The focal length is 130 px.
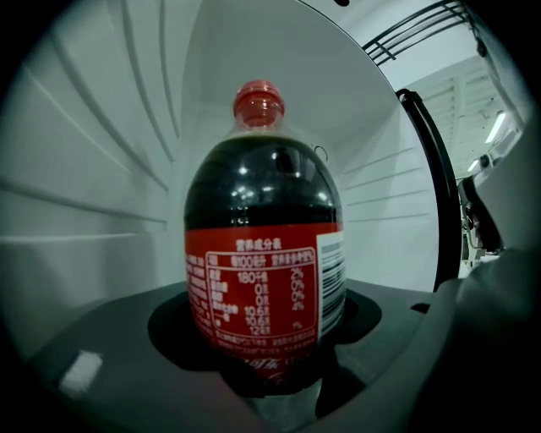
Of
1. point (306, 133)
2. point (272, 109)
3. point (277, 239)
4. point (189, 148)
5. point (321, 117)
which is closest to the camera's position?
point (277, 239)

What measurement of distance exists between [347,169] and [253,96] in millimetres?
303

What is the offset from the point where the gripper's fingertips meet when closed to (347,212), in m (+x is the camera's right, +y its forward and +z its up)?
(0.183, 0.177, 0.059)

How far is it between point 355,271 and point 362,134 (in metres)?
0.330

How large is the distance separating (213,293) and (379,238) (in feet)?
0.993

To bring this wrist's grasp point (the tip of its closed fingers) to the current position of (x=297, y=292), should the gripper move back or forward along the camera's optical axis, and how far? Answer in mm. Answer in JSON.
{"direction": "back", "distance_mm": 66}

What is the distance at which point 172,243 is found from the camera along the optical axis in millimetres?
149

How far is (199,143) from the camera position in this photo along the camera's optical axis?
175mm

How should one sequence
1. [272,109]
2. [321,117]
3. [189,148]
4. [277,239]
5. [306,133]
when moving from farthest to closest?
[306,133]
[321,117]
[189,148]
[272,109]
[277,239]

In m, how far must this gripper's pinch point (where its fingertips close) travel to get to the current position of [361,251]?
0.246

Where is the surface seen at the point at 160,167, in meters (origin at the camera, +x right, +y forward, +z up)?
(-0.122, 0.111, 0.052)

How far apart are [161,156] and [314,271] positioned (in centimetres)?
17.2

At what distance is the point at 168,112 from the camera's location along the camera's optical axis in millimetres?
93

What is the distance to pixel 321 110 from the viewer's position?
0.213m

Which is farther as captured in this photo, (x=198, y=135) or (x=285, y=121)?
(x=285, y=121)

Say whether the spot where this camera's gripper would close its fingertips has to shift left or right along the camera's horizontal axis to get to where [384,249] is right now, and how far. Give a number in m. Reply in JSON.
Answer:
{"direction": "right", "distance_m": 0.224}

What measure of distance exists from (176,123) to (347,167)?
1.171 ft

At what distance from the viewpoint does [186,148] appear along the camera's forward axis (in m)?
0.163

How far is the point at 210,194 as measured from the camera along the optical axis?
5.3 centimetres

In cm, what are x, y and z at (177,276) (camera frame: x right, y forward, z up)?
(-13.0, 14.5, -8.7)

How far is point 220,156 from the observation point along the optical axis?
5.9 cm

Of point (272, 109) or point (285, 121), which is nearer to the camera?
point (272, 109)

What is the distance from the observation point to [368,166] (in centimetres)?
23.4

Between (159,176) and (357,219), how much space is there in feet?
1.193

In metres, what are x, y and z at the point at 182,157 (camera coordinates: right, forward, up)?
(-0.132, 0.159, 0.086)

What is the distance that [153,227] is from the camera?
0.105 m

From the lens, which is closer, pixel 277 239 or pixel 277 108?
pixel 277 239
